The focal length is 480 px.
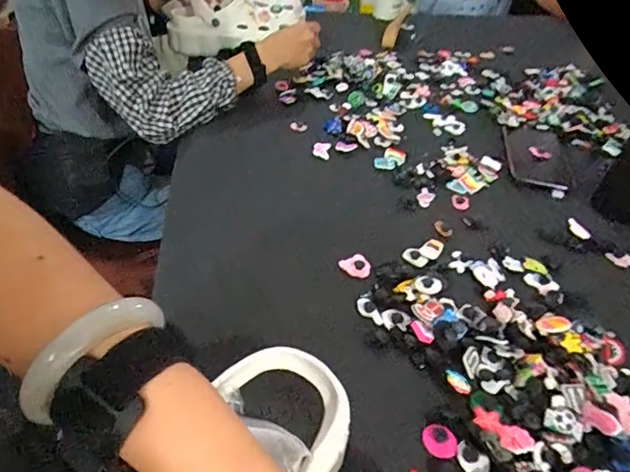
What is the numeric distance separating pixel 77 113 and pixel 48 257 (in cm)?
76.5

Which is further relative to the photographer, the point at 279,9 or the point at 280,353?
the point at 279,9

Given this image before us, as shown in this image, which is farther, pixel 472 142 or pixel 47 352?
pixel 472 142

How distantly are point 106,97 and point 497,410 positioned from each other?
2.221 ft

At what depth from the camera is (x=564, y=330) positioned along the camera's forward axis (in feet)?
1.554

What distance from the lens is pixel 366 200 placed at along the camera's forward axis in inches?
24.13

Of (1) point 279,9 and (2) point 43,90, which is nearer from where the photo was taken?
(2) point 43,90

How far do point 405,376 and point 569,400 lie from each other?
0.416 feet

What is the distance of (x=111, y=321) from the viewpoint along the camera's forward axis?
19.4cm

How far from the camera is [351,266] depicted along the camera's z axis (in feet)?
1.708

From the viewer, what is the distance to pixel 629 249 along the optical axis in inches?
23.75

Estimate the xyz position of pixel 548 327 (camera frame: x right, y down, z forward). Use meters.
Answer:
(0.214, 0.084, 0.481)

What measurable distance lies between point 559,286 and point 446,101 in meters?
0.434

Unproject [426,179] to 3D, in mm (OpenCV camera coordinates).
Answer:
(149, -78, 670)

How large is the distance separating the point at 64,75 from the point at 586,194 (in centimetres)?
82.1

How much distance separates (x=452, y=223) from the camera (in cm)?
59.8

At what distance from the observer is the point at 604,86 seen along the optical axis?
0.996m

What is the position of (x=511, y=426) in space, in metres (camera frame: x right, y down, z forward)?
(0.152, 0.150, 0.407)

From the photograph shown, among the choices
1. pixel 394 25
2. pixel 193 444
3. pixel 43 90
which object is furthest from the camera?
pixel 394 25

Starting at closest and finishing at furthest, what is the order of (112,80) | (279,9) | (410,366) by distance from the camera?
(410,366), (112,80), (279,9)

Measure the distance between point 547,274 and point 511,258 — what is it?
0.122 ft

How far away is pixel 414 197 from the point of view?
63.6 cm

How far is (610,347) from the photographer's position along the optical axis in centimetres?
47.8
